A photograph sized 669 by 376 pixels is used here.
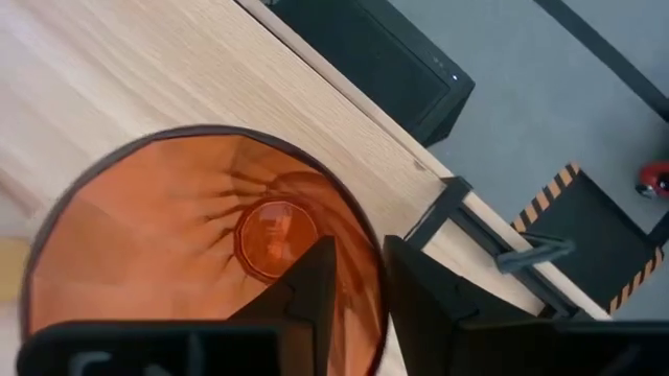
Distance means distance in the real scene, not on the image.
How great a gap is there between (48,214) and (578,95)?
145.3 centimetres

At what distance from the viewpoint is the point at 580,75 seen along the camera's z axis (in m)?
1.175

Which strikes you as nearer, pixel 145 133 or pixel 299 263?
pixel 299 263

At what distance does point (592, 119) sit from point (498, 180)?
401 mm

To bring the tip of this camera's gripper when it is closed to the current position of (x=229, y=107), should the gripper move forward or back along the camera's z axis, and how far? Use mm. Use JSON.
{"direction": "forward", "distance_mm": 128}

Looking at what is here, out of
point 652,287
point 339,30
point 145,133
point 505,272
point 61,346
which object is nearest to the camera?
point 61,346

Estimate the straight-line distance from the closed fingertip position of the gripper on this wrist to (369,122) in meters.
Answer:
0.148

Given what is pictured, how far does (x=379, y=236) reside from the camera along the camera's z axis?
237 millimetres

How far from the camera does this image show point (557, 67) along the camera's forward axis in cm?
117.2

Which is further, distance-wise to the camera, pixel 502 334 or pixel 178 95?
pixel 178 95

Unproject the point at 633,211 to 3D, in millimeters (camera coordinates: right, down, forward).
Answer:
(1050, 73, 1173)

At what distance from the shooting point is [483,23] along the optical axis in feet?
3.829

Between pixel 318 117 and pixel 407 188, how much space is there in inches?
3.14

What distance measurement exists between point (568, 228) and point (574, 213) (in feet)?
0.183

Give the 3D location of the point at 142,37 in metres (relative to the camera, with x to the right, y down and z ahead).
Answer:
(-0.133, -0.108, 0.236)

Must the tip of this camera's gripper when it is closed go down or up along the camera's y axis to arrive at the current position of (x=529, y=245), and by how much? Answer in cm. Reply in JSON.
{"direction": "down", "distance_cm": 4.3}

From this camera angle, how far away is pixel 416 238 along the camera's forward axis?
0.688ft

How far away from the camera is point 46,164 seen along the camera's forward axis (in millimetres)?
232

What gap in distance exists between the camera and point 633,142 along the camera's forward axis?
117.4cm

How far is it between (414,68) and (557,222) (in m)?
0.812

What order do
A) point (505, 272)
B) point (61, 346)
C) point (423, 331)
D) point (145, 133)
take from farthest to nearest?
1. point (505, 272)
2. point (145, 133)
3. point (423, 331)
4. point (61, 346)

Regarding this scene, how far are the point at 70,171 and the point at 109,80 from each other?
0.224 ft

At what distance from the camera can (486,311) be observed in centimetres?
6.2

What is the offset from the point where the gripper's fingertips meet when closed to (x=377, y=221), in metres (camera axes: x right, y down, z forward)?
(0.021, 0.003, 0.128)

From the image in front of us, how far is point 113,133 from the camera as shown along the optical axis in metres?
0.234

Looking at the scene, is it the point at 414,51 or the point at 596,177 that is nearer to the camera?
the point at 414,51

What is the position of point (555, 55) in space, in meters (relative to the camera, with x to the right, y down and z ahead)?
(0.777, -0.469, 1.173)
